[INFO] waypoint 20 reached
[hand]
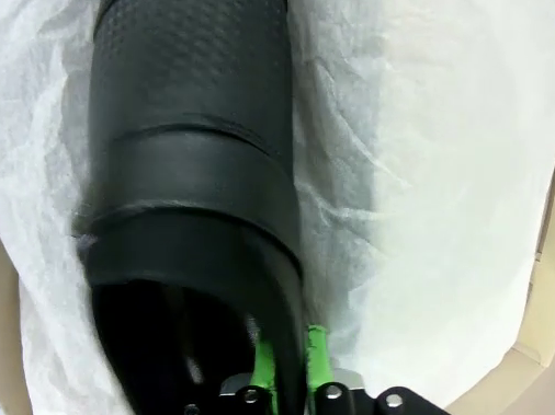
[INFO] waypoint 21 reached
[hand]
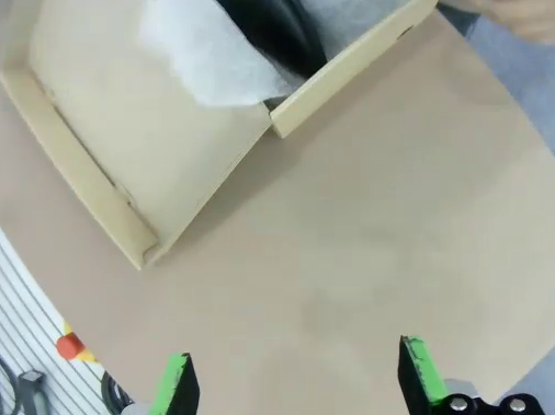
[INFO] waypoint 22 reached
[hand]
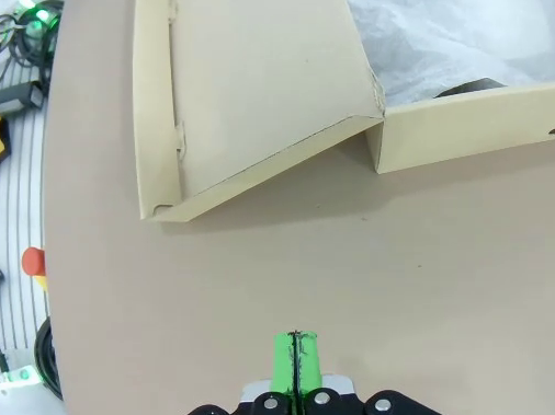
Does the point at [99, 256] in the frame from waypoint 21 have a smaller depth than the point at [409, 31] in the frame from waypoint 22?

no

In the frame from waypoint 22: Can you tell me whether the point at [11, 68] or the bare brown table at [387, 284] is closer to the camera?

bare brown table at [387, 284]

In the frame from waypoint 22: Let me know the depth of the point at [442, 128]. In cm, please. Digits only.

25.1

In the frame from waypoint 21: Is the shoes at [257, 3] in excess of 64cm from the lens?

no

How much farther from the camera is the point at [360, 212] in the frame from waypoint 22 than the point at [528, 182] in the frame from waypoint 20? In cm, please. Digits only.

12.2

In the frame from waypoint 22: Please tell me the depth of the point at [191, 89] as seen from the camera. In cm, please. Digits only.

37.3

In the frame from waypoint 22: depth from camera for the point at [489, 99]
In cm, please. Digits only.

21.0

